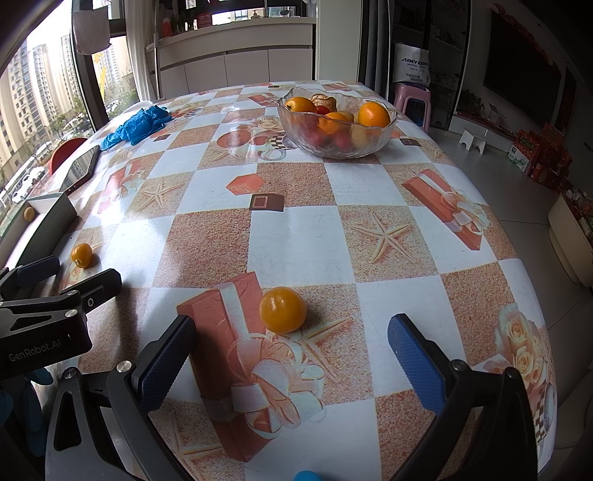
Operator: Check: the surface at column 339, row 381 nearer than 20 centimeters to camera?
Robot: yes
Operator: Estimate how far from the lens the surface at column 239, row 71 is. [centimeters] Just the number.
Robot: 112.1
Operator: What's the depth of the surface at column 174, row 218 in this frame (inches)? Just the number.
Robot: 6.4
